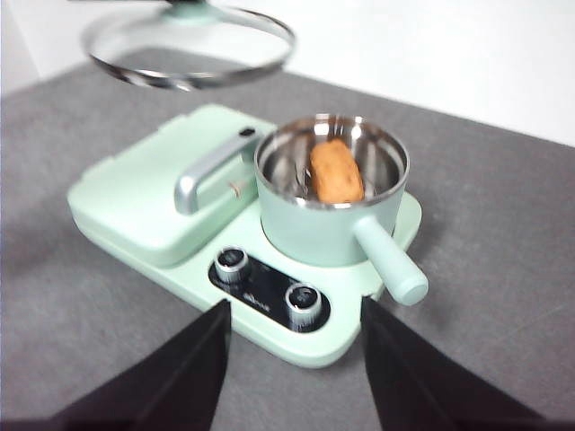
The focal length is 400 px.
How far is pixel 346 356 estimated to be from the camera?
1.306 feet

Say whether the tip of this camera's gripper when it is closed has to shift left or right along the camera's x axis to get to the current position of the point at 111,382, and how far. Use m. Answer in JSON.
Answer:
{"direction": "left", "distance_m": 0.036}

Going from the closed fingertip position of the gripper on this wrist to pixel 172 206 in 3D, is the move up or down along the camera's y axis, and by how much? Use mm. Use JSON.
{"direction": "up", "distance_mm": 37}

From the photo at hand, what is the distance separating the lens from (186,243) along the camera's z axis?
0.41 metres

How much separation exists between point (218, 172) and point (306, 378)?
0.759 ft

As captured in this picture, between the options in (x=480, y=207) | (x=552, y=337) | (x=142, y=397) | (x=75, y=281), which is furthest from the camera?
(x=480, y=207)

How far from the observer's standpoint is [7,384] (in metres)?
0.38

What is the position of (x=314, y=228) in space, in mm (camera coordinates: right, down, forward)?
(19, 13, 373)

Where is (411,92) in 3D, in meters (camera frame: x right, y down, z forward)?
(0.216, -0.228, 0.756)

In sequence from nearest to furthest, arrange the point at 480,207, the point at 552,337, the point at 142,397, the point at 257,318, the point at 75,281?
the point at 142,397
the point at 257,318
the point at 552,337
the point at 75,281
the point at 480,207

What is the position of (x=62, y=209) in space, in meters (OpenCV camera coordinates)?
(-0.319, -0.006, 0.559)

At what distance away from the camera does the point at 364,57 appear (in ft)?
2.52

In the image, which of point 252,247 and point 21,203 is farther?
point 21,203

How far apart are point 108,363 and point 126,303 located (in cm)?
6.9

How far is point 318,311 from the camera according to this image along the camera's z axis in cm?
36.2

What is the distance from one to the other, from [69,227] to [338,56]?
1.854 feet

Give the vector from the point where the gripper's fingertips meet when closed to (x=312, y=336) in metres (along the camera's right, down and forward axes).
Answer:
(0.014, 0.077, 0.231)

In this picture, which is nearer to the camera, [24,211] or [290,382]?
[290,382]

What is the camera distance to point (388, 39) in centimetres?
72.6

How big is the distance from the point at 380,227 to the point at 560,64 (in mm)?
468

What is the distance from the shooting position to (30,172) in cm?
62.0

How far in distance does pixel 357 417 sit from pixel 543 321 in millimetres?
224

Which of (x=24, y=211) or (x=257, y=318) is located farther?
(x=24, y=211)

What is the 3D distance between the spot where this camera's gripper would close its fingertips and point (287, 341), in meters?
0.24

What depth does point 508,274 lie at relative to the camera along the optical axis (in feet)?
1.54

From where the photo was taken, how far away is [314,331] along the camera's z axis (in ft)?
1.17

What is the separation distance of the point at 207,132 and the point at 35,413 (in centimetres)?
35.6
